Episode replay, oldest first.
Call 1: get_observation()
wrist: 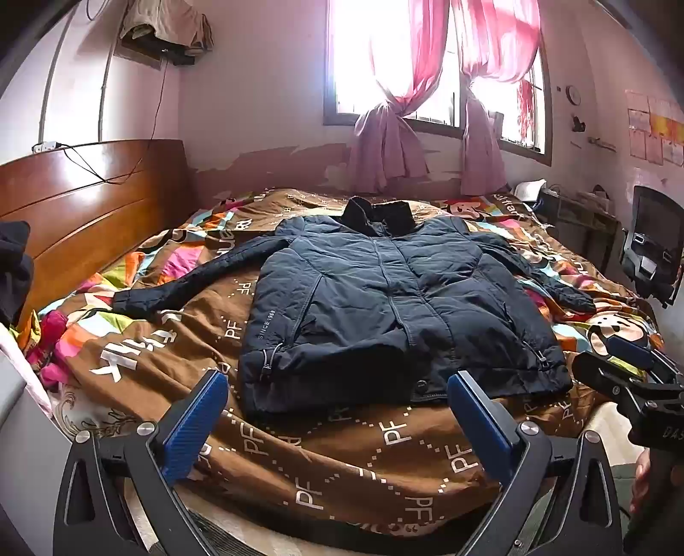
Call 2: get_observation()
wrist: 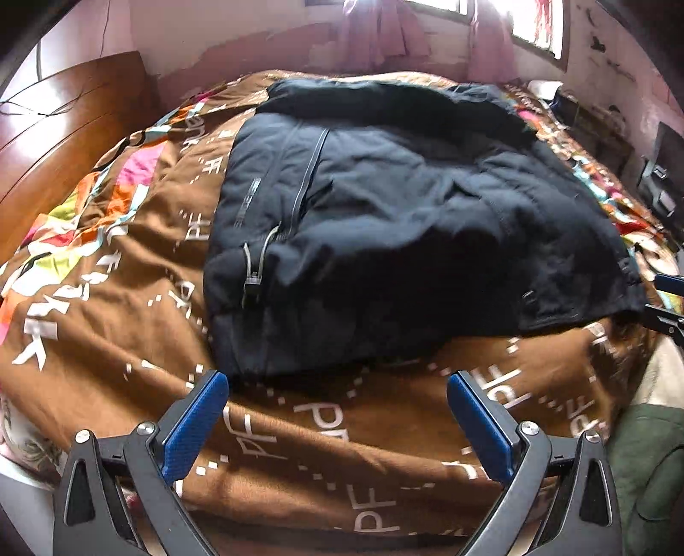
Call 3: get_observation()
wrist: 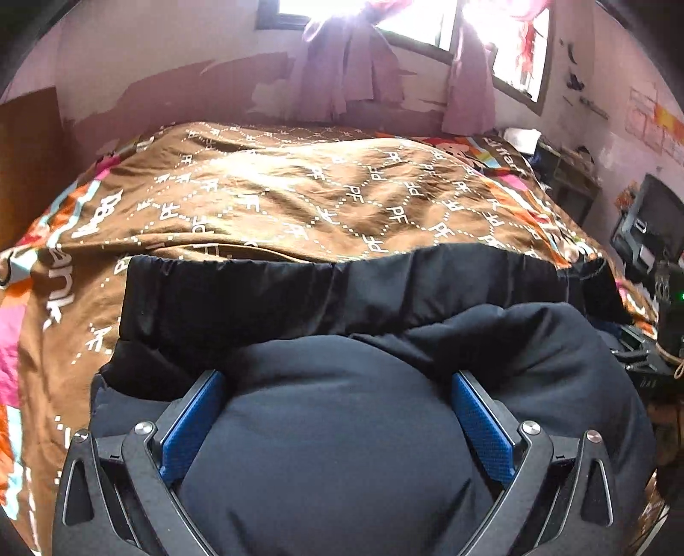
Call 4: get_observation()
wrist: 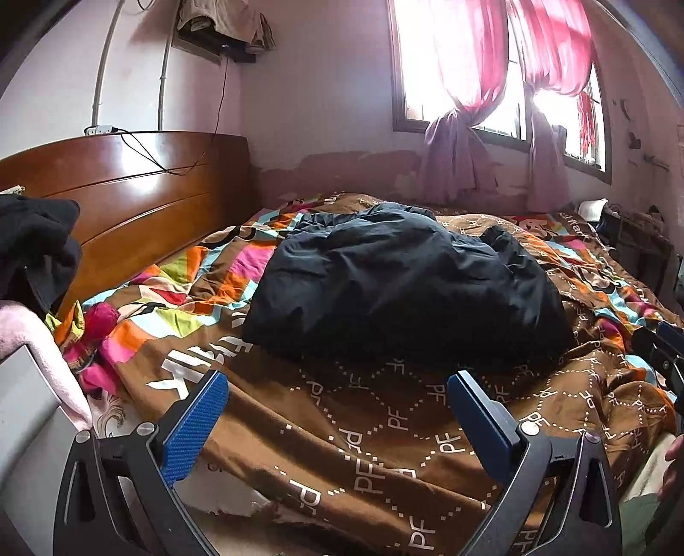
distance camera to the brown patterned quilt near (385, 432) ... 26 cm
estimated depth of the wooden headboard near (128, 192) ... 57 cm
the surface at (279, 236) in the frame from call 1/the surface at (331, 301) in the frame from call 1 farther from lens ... the surface at (279, 236) in the frame from call 1
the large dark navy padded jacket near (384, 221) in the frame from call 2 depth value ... 16 cm
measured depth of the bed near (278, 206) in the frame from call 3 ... 31 cm
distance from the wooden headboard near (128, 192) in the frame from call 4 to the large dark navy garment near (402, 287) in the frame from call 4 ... 82 cm
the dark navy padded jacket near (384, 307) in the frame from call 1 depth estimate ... 39 cm
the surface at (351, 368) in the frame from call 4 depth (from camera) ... 35 cm
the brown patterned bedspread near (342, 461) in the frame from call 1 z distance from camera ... 22 cm
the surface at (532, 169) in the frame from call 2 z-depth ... 22 cm
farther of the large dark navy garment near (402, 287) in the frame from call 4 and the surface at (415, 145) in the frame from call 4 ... the surface at (415, 145) in the frame from call 4
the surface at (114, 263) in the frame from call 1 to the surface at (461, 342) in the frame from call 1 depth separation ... 40 cm
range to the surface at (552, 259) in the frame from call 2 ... 15 cm
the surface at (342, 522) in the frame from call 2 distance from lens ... 10 cm
